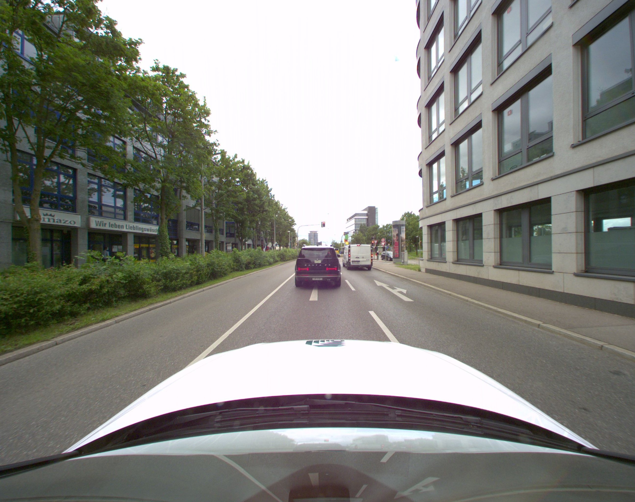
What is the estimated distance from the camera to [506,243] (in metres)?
8.45

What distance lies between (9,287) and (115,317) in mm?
1828

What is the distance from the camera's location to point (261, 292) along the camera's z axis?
873 centimetres

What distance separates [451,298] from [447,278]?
3907mm

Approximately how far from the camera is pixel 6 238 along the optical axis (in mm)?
11573

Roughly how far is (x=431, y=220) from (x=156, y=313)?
42.9 ft

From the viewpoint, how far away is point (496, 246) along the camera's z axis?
8.53 m

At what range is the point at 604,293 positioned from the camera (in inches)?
205

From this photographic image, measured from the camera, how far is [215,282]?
11.5 m

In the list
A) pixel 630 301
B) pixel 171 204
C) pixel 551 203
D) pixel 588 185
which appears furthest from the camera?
pixel 171 204

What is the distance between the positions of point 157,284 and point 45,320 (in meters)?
3.16

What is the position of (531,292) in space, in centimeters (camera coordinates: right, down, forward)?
(617, 125, 699)

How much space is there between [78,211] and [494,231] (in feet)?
74.3

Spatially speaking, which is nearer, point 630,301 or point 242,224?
point 630,301

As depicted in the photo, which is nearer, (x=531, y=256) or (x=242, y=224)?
(x=531, y=256)

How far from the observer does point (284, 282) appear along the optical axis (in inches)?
447

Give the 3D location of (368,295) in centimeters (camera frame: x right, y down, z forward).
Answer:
(152, 148, 781)

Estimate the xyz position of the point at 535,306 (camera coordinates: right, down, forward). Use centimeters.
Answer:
(521, 135, 579)

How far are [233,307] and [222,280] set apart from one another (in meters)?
6.22

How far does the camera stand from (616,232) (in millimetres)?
5199

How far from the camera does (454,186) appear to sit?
11264mm

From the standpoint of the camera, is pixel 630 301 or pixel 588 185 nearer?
pixel 630 301

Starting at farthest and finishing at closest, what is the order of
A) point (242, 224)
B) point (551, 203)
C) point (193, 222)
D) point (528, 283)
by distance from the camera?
point (242, 224) > point (193, 222) > point (528, 283) > point (551, 203)
